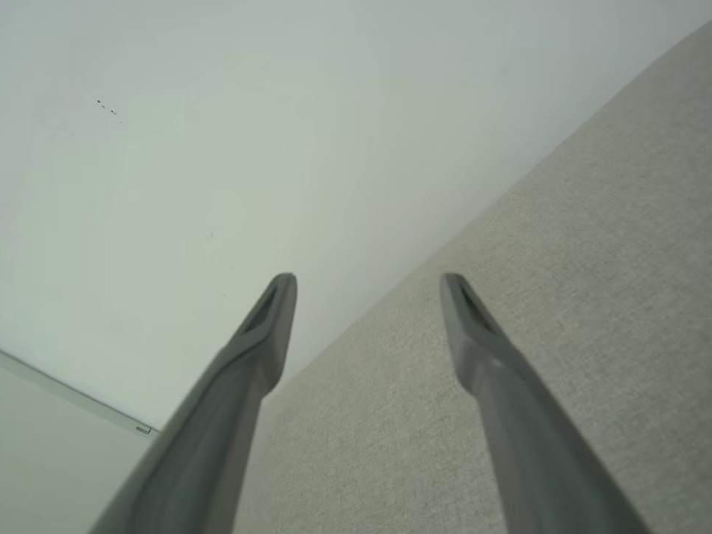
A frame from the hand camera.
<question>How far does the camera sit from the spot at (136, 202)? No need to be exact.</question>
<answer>68 cm, roughly.</answer>
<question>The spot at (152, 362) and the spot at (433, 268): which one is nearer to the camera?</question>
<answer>Should be the spot at (433, 268).</answer>
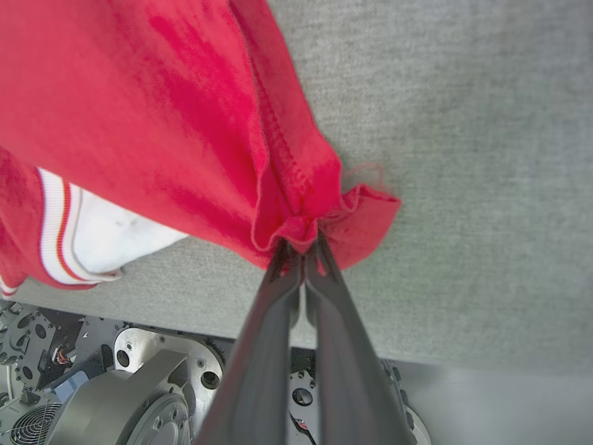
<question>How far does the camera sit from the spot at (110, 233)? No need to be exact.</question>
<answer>13 cm, roughly.</answer>
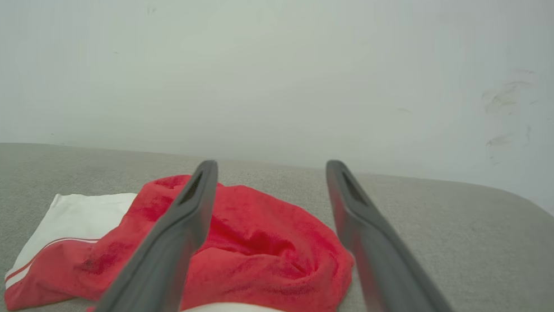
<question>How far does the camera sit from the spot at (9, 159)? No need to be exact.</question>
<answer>45 cm, roughly.</answer>
